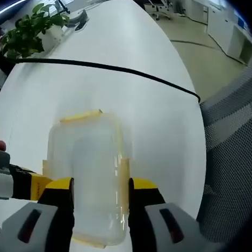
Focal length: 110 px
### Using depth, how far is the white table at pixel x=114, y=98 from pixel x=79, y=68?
16.5 centimetres

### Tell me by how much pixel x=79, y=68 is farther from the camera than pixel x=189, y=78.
6.6 centimetres

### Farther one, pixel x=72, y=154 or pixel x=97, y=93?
pixel x=97, y=93

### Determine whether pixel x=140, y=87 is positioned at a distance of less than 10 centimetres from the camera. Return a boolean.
false

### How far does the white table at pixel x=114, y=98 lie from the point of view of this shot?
22.3 centimetres

